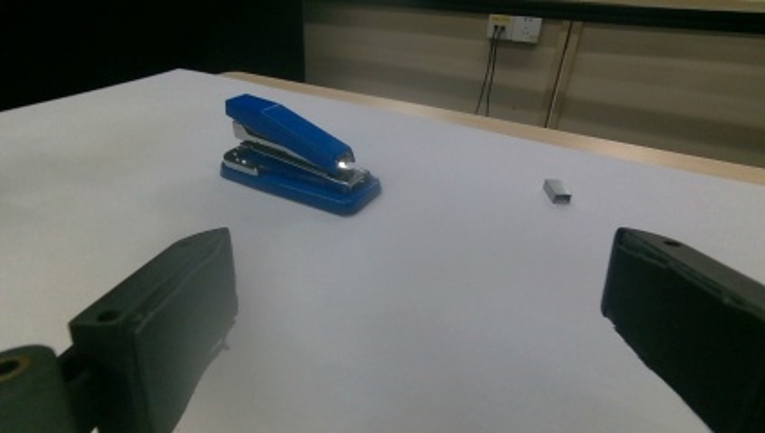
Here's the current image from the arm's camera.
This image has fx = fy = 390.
Operator: Not the length, the width: how wide is the blue stapler at column 291, row 161 (mm)? Return JSON.
Robot: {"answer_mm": 60}
